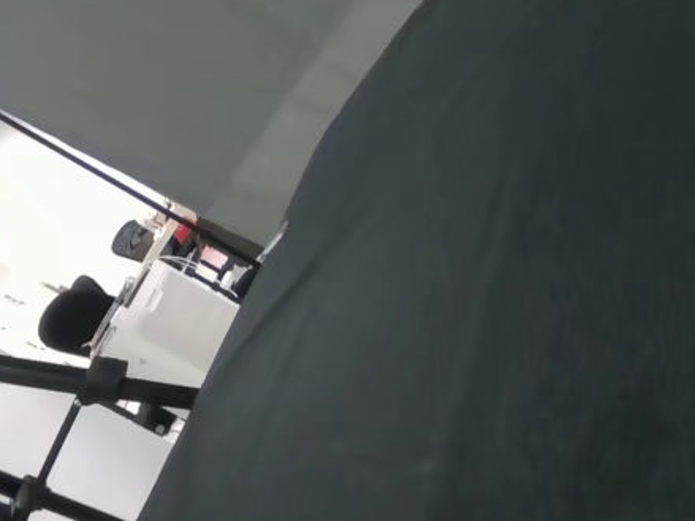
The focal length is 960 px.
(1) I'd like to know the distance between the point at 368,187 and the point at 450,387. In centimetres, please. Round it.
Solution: Roughly 31 centimetres.
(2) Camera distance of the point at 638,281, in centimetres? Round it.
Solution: Roughly 23 centimetres.
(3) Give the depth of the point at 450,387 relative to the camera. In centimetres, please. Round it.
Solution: Roughly 30 centimetres.
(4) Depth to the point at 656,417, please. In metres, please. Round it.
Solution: Roughly 0.19 metres.
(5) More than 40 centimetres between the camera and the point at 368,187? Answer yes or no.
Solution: Yes.
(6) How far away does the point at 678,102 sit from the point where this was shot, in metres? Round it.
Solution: Roughly 0.26 metres.
